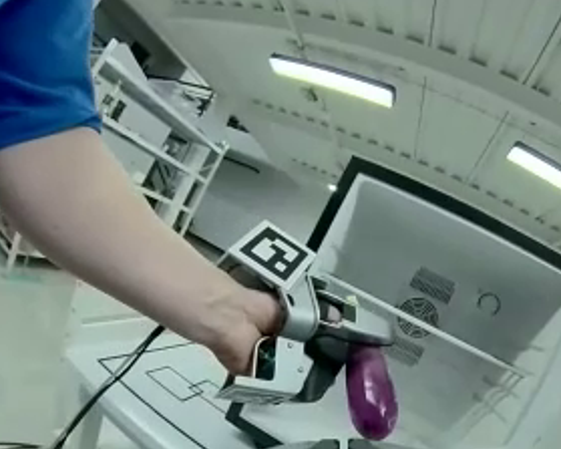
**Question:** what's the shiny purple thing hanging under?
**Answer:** the hand-held gripper

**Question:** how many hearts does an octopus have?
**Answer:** three

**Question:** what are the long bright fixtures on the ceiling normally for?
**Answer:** They light up the room.

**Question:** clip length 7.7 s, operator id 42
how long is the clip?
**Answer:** The clip is 7.7 s long.

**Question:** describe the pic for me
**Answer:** A person in a blue sleeve is working a hand-held gripper with a square marker on top, holding an eggplant in front of a large white open box with a black edge.

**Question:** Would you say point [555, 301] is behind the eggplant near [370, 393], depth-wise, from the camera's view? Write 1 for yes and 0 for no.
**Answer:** 1

